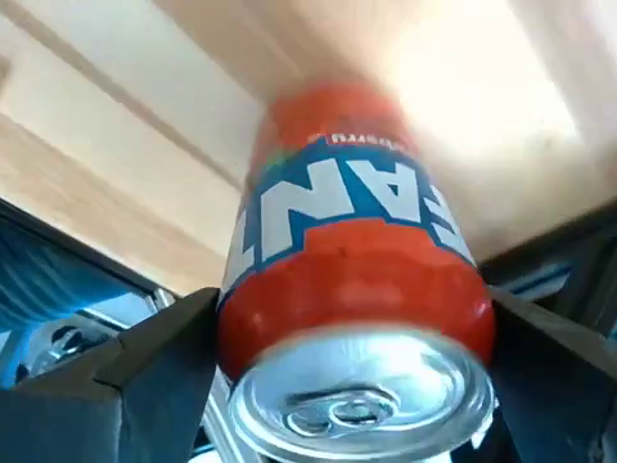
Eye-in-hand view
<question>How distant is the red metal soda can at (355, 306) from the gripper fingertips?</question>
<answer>approx 37 millimeters</answer>
